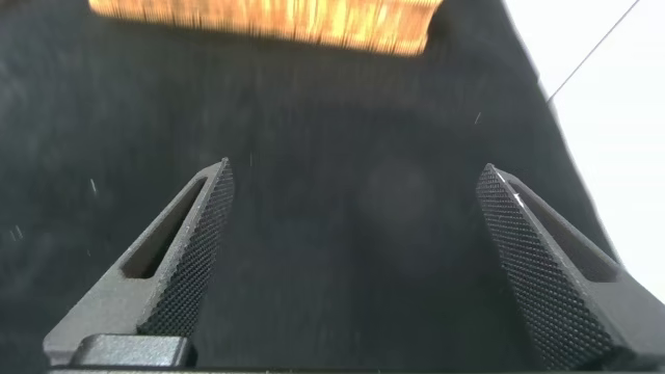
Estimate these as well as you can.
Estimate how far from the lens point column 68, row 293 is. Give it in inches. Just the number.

8.7

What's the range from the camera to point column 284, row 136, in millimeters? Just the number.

313

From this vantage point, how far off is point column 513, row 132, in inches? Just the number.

13.7

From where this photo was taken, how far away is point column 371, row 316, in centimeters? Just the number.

23.7

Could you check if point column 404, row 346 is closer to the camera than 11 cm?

No.

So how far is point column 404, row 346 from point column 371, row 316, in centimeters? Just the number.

2.9

